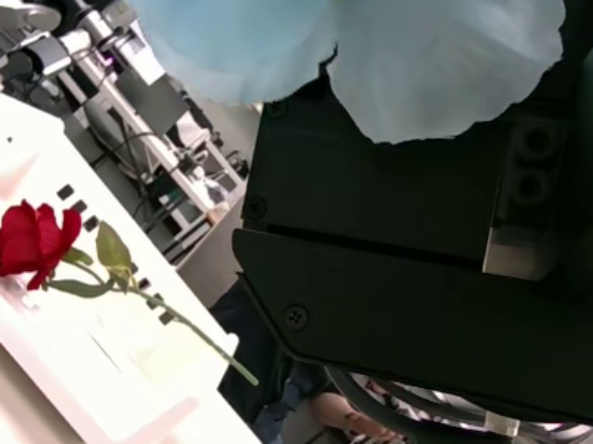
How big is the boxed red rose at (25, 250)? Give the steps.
Physical span ≈ 7.5 cm
Endpoints: (11, 276), (50, 208)
Span in pixels = √((50 - 11)² + (276 - 208)²) = 78 px
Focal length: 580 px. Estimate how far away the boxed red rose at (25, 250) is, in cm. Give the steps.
Depth = focal length × physical span / span in pixels = 580 × 7.5 / 78 = 55.8 cm
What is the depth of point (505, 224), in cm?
8.6
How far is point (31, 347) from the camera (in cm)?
47.2
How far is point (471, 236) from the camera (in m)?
0.088
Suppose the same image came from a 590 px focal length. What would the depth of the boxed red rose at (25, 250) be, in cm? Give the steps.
Depth = focal length × physical span / span in pixels = 590 × 7.5 / 78 = 56.7 cm
